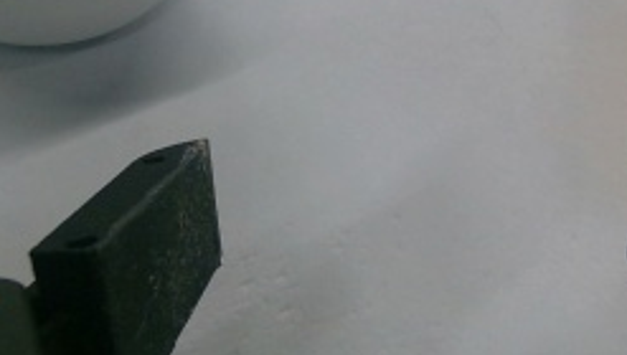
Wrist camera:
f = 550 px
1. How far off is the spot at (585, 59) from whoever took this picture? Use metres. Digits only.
0.199
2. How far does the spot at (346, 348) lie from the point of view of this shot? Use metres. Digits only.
0.141
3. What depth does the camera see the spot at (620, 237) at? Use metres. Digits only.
0.163
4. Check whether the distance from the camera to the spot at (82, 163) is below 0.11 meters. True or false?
false
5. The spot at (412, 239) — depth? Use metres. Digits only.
0.157
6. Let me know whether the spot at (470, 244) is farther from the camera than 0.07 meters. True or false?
true
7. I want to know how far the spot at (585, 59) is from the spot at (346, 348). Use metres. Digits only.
0.143
